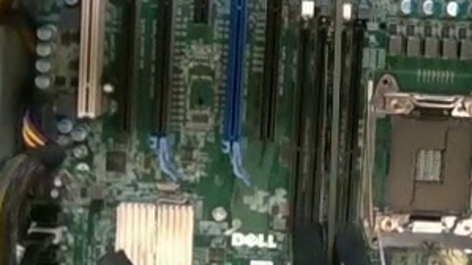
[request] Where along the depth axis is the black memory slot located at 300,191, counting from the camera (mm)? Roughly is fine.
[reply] 363
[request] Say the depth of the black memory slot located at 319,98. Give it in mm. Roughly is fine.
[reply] 360
